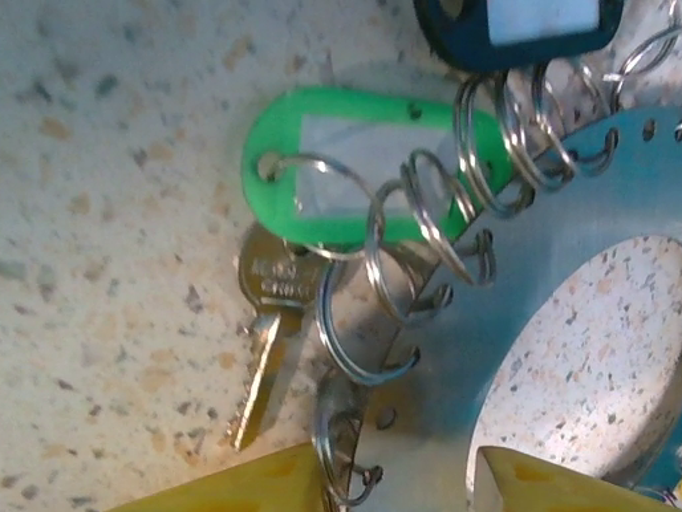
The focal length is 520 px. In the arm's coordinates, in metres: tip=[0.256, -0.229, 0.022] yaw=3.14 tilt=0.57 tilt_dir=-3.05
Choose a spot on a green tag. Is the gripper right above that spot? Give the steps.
Green tag: pixel (362, 130)
Going straight down, the gripper lands at: (400, 468)
Gap right in the image ~ -0.002 m
Gap up in the image ~ 0.059 m
Image right, in the arm's axes = (cos(yaw), sin(yaw)) = (cos(3.14), sin(3.14)) = (-1.000, 0.002)
Image up, in the arm's axes = (-sin(yaw), cos(yaw)) = (-0.002, -1.000)
Move = gap right * image right + gap up * image up = -0.002 * (-1.000, 0.002) + 0.059 * (-0.002, -1.000) = (0.002, -0.059) m
Target = tip + move = (0.256, -0.229) + (0.002, -0.059) = (0.258, -0.288) m
Length of the move = sqrt(0.002**2 + (-0.059)**2) = 0.059 m
Lined up (within 0.02 m)? 0.059 >= 0.02, so no
